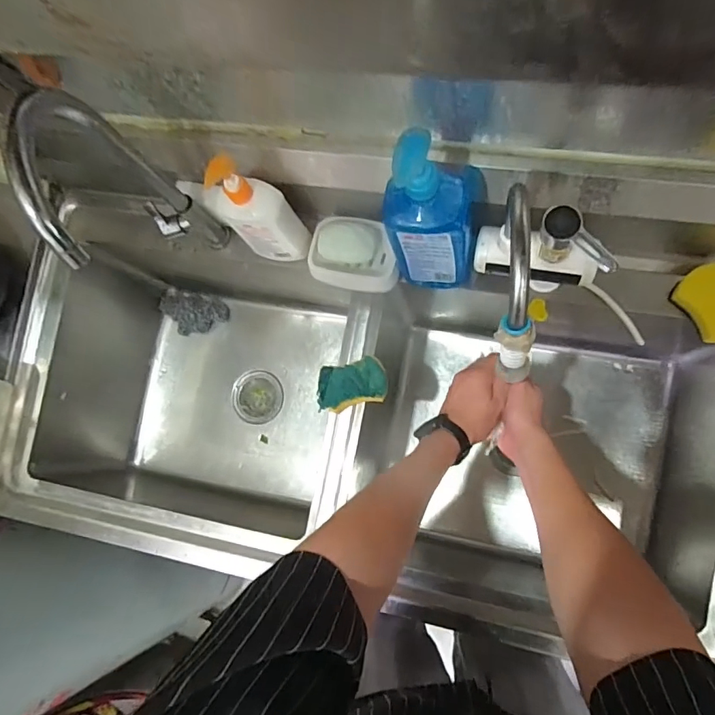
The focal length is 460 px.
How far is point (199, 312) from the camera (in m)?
0.975
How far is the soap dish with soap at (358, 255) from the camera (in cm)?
66.0
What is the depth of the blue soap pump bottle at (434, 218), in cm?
54.5
